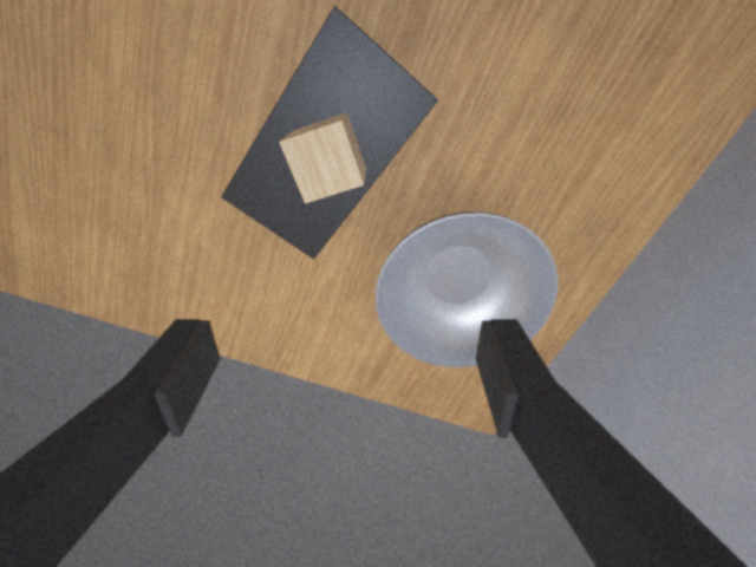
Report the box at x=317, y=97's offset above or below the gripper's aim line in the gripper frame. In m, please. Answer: 0.037 meters up.
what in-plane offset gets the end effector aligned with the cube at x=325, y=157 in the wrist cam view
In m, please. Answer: 0.027 meters to the left, then 0.006 meters up.
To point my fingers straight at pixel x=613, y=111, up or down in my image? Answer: Up.
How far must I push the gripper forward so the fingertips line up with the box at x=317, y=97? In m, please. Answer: 0.223 meters.
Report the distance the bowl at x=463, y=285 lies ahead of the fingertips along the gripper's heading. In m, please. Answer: 0.309 meters.
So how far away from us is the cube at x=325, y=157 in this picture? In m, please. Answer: 0.260 meters.
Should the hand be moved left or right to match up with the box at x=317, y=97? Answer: Left.
